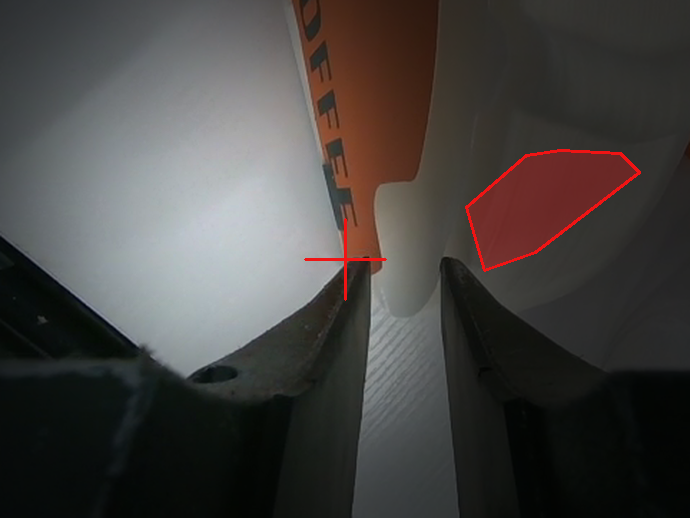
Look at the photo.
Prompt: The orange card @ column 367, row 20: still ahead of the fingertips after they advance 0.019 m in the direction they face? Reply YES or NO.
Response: YES

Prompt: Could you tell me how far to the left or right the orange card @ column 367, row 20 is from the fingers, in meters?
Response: left 0.009 m

